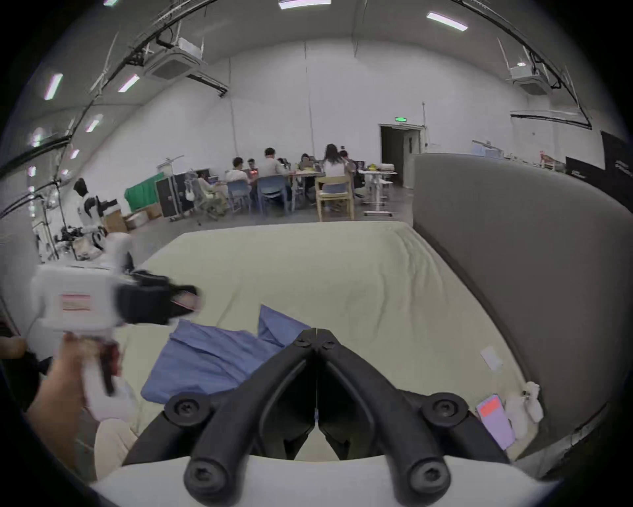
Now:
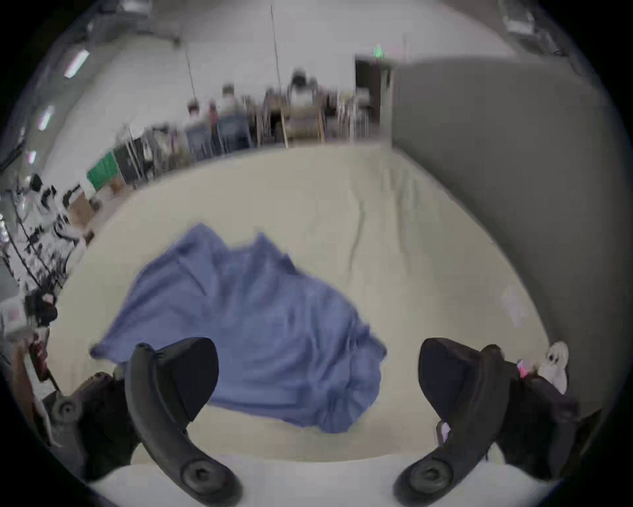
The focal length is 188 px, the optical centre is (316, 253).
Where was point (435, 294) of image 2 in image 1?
[431, 357]
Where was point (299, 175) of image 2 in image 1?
[335, 253]
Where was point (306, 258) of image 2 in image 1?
[343, 328]
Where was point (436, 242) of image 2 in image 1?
[438, 318]
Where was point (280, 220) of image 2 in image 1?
[322, 295]
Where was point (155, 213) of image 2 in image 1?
[205, 263]
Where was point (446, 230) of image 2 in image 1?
[448, 307]
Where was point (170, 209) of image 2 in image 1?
[221, 264]
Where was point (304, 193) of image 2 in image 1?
[340, 273]
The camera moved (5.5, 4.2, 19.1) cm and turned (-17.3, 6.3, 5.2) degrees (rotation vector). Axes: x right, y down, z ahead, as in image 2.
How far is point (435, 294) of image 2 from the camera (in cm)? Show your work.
Same point in image 1: (431, 357)
Lens distortion: too large to triangulate
Estimated depth ≈ 32.3 cm
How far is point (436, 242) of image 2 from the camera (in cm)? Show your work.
Same point in image 1: (438, 318)
Lens distortion: too large to triangulate
Estimated depth ≈ 43.2 cm
